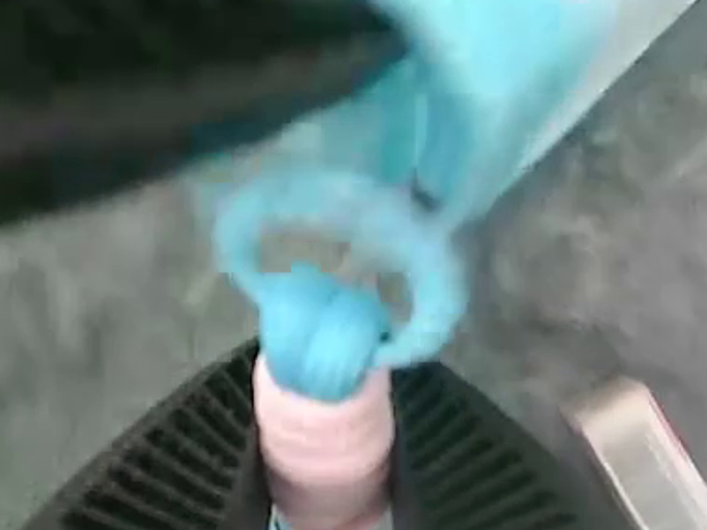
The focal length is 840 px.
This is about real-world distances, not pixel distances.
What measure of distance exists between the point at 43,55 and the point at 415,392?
7.0cm

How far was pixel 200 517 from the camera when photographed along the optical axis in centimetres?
9.5

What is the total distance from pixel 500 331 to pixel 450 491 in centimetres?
8.4

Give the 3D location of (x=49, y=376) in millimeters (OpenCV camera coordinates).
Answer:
(-62, 22, 178)

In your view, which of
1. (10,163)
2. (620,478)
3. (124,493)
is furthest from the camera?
(620,478)

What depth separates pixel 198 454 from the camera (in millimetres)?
103

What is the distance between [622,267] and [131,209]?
0.346 ft

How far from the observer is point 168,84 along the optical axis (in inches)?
2.94

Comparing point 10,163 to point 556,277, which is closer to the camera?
point 10,163

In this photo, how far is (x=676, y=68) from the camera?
0.181 m

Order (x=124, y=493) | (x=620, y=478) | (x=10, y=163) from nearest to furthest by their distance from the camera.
1. (x=10, y=163)
2. (x=124, y=493)
3. (x=620, y=478)

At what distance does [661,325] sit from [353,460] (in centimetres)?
9.6

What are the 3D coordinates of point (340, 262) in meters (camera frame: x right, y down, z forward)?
(-0.003, -0.001, 0.177)

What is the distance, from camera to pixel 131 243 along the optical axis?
0.584 feet

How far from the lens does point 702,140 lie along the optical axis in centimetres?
18.1

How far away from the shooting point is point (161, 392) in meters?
0.178

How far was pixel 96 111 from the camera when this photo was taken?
7.0 centimetres

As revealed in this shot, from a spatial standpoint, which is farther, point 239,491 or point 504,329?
point 504,329

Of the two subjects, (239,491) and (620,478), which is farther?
(620,478)

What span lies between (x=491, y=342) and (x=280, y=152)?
0.198 feet

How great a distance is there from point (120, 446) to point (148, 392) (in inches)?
3.02

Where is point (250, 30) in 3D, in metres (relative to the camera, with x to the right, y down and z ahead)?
(-0.010, -0.023, 0.084)

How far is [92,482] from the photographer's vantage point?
9.7cm
